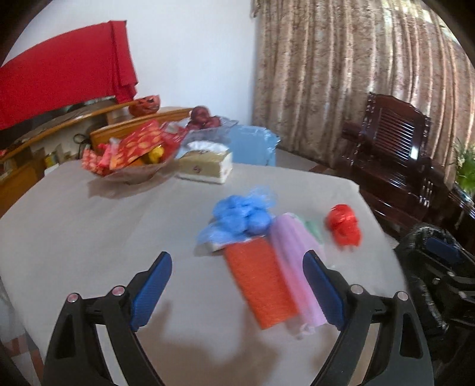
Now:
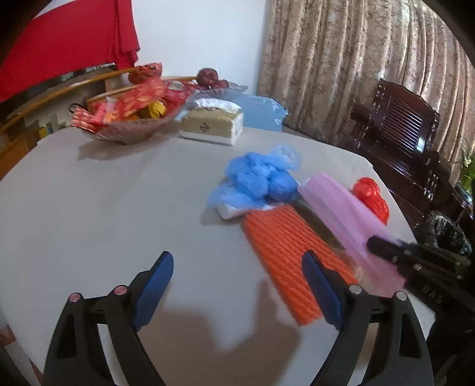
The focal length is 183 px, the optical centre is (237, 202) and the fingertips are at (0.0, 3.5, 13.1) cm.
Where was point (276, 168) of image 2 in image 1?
[254, 207]
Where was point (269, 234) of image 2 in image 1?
[247, 265]
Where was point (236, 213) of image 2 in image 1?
[220, 247]
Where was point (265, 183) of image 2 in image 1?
[243, 221]
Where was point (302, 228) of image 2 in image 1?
[274, 257]
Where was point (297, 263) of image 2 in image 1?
[270, 288]
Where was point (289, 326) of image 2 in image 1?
[267, 346]
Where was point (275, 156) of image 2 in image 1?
[253, 197]
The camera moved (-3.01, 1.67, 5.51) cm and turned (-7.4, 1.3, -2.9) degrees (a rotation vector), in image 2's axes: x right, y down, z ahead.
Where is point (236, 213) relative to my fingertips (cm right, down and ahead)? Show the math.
Match in image 1: (220, 247)
Lens distortion: small
Corrected for the turn = (220, 247) rotated by (7.4, -1.3, 2.9) degrees = (215, 222)
Shift in x = 215 − 236 = -21 px
Pixels from centre = 215 − 237 = -22 px
Depth = (focal length × move right − pixels from centre × move ahead) / shift = (183 × (-3.01) − (-22) × 5.51) / (-21) = (-550.83 − (-121.22)) / (-21) = -429.61 / (-21) = 20.5 cm
Right of the camera = (x − centre x) × depth / focal length = (236 − 237) × 20.5 / 183 = -0.1 cm
Down from the camera = (y − centre y) × depth / focal length = (213 − 202) × 20.5 / 183 = 1.2 cm
Offset = (right, down, depth) − fingertips = (-0.1, 1.2, 20.5) − (0.0, 3.5, 13.1) = (-0.1, -2.3, 7.4) cm
Is that point where the fingertips would close? no
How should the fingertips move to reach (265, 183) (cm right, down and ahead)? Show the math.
Match in image 1: (243, 221)
Lens distortion: small
Corrected for the turn = (243, 221) rotated by (7.4, -1.3, 2.9) degrees = (238, 197)
Shift in x = 238 − 265 = -27 px
Pixels from centre = 238 − 237 = 1 px
Depth = (focal length × move right − pixels from centre × move ahead) / shift = (183 × (-3.01) − 1 × 5.51) / (-27) = (-550.83 − 5.51) / (-27) = -556.34 / (-27) = 20.6 cm
Right of the camera = (x − centre x) × depth / focal length = (265 − 237) × 20.6 / 183 = 3.2 cm
Down from the camera = (y − centre y) × depth / focal length = (183 − 202) × 20.6 / 183 = -2.1 cm
Offset = (right, down, depth) − fingertips = (3.2, -2.1, 20.6) − (0.0, 3.5, 13.1) = (3.2, -5.6, 7.5) cm
Is that point where the fingertips would close? no
